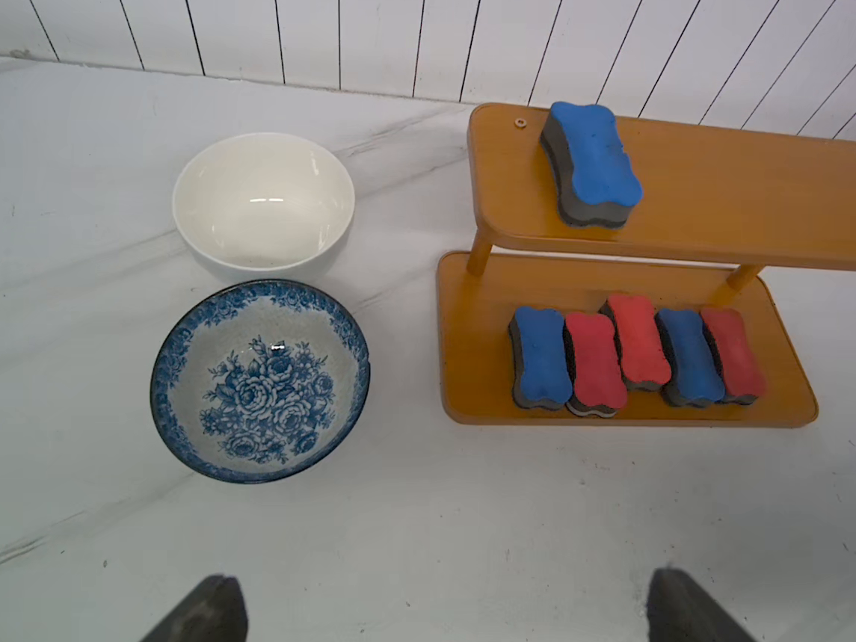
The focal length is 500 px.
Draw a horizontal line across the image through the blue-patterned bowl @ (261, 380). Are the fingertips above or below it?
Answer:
below
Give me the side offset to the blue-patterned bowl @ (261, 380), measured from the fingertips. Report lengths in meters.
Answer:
left 0.11 m
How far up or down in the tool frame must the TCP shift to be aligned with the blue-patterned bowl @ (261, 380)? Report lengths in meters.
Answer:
down 0.10 m
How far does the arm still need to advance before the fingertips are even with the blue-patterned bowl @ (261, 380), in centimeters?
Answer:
21 cm
